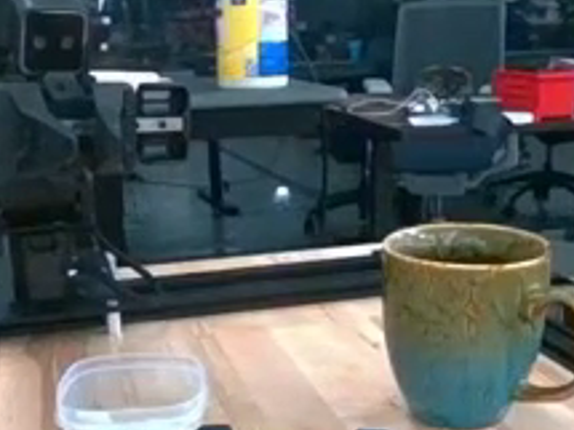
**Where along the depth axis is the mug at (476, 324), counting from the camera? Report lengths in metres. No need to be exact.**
0.50 m

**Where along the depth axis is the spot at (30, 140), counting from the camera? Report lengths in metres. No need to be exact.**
0.56 m

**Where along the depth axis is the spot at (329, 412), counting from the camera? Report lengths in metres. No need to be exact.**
0.57 m

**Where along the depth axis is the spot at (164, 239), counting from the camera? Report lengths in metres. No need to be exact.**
3.58 m

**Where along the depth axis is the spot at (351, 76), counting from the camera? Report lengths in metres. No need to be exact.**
3.65 m

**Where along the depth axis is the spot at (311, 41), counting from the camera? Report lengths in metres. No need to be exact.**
3.71 m

